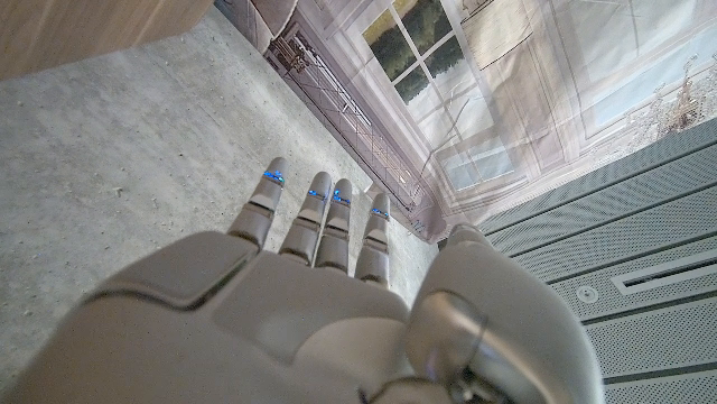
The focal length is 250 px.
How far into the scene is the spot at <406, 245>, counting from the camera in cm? 117.2 cm
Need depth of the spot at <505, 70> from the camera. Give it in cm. 57.3 cm
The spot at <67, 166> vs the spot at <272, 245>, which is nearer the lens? The spot at <67, 166>
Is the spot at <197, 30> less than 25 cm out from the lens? No
